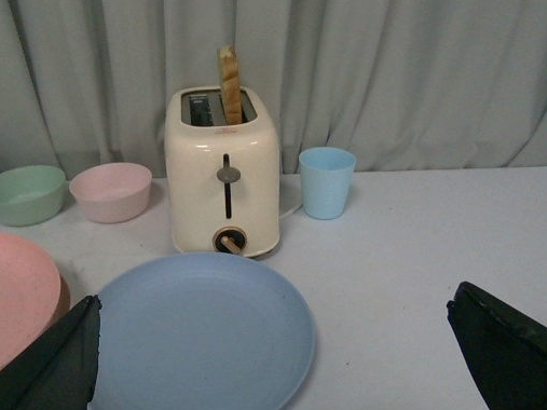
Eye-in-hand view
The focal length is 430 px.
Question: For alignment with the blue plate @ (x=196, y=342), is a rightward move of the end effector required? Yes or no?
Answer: No

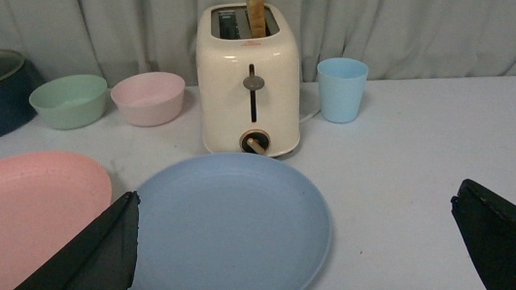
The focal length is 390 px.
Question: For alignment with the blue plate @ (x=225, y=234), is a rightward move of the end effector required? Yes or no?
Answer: No

